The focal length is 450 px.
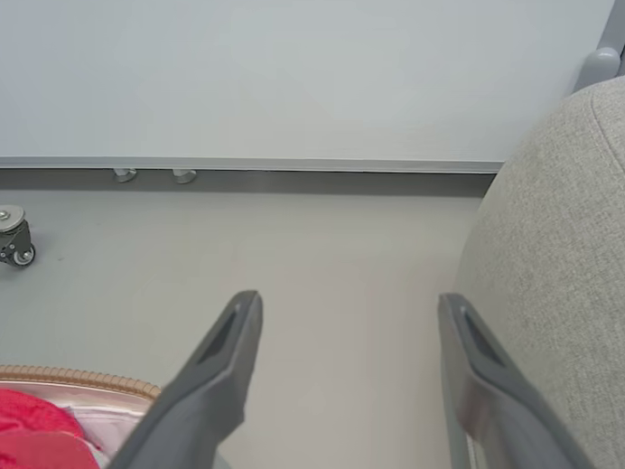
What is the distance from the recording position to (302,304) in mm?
552

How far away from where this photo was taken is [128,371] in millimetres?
506

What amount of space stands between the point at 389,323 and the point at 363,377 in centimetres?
7.7

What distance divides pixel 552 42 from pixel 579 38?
0.028 metres

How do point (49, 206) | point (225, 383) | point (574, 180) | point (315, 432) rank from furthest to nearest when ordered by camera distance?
point (49, 206) > point (315, 432) > point (574, 180) > point (225, 383)

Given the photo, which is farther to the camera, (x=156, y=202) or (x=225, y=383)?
(x=156, y=202)

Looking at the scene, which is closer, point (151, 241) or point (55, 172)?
point (151, 241)

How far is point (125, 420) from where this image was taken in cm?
35.3

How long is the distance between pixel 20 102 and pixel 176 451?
688 mm

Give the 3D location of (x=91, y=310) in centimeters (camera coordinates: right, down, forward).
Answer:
(-28.3, 9.8, 57.3)

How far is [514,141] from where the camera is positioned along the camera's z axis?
579 mm

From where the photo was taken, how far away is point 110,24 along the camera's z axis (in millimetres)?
527

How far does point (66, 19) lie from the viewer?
52.6cm

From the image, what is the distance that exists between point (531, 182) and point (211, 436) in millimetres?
245

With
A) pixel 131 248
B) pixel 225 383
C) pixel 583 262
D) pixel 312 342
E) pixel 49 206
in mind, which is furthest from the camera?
pixel 49 206

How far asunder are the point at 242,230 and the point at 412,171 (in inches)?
10.13

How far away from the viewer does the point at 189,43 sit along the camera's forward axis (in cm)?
53.5

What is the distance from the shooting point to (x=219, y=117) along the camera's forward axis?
0.598 metres

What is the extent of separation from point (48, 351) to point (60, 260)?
0.498 ft

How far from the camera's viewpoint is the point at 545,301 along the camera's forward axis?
214 mm

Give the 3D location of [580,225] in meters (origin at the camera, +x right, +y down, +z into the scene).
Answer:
(0.132, -0.004, 0.212)

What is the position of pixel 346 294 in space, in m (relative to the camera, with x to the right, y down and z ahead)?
(0.043, 0.076, 0.557)

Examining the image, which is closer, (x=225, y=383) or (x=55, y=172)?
(x=225, y=383)
